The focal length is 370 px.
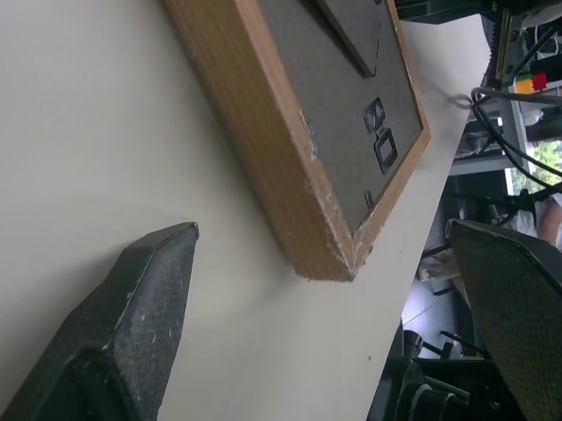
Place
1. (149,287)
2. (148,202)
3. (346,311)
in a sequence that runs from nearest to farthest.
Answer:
1. (149,287)
2. (148,202)
3. (346,311)

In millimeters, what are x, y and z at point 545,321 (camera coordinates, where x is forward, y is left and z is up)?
(63, -45, -19)

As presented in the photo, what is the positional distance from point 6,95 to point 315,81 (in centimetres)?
8.4

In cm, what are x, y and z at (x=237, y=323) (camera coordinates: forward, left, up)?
(11.2, 1.3, -3.4)

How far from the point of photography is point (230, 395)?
4.23 inches

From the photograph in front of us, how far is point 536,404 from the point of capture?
0.066m

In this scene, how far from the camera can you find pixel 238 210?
116 millimetres

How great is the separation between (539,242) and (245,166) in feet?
0.259

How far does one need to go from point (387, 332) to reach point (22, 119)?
0.565 ft

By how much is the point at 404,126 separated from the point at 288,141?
0.109 meters

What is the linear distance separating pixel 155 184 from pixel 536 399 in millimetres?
93

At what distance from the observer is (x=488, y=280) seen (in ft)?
0.267

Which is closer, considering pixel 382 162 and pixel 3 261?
pixel 3 261

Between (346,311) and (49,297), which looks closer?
(49,297)

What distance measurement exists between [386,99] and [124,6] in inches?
4.76

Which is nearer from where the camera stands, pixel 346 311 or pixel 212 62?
pixel 212 62

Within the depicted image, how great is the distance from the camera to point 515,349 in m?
0.072

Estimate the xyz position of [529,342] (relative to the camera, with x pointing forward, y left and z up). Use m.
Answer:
(0.068, -0.045, -0.024)

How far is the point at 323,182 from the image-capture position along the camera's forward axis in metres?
0.112

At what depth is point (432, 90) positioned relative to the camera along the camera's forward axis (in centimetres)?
29.4

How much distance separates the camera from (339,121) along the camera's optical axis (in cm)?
13.0

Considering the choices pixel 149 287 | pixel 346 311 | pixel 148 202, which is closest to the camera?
pixel 149 287

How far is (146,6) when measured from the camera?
96 mm
